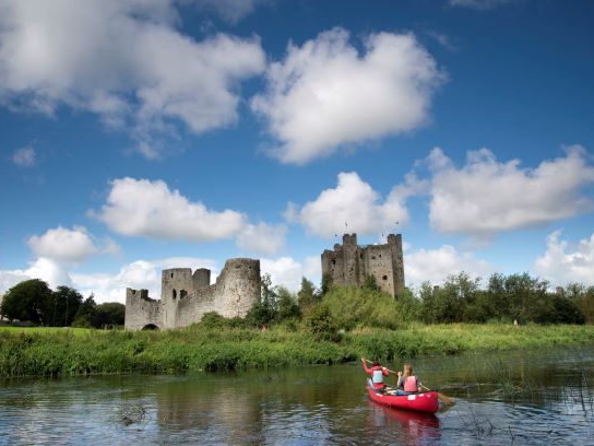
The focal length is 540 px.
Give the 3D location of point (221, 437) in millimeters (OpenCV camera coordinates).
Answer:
(-1406, 3976, 9966)

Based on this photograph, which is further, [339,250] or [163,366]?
[339,250]

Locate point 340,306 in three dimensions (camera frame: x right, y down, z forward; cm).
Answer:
(305, 593, 3828)

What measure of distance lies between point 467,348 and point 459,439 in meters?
23.5

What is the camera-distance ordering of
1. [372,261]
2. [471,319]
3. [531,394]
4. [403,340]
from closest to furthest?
[531,394] < [403,340] < [471,319] < [372,261]

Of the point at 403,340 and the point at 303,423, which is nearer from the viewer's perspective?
the point at 303,423

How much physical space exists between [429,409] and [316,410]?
2582mm

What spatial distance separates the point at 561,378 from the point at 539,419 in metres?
6.78

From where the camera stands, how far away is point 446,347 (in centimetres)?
3051

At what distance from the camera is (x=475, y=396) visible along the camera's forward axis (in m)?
14.1

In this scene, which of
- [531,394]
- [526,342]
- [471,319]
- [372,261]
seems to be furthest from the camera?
[372,261]

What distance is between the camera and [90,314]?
236 ft

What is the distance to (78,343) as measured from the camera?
2316 centimetres

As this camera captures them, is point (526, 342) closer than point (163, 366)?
No

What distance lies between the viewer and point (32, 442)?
963 centimetres

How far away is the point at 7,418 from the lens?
11889 mm

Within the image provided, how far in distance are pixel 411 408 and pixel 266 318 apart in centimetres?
2468

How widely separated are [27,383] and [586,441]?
55.4 feet

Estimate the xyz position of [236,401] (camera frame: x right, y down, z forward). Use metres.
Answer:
(-1.59, 4.68, 14.10)

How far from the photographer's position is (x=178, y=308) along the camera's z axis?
1705 inches

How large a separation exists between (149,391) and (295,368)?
27.4ft

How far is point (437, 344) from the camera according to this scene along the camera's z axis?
100 ft

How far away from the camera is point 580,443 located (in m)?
9.00
